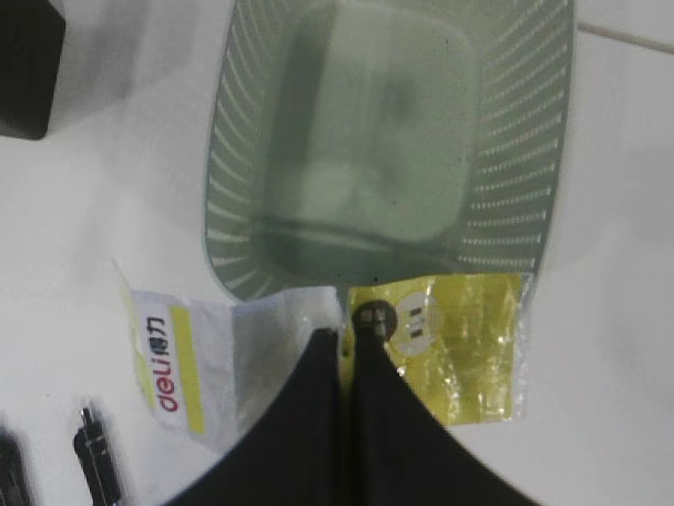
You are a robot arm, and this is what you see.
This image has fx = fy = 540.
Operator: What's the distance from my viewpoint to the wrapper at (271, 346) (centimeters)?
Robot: approx. 13.5 centimeters
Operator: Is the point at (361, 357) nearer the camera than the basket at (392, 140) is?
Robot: yep
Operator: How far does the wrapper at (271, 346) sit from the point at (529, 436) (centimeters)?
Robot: approx. 24.7 centimeters
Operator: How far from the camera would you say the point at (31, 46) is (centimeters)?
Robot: approx. 28.6 centimeters
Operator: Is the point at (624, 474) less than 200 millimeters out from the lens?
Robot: nope
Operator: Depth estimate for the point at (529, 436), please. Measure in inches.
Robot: approx. 12.9 inches
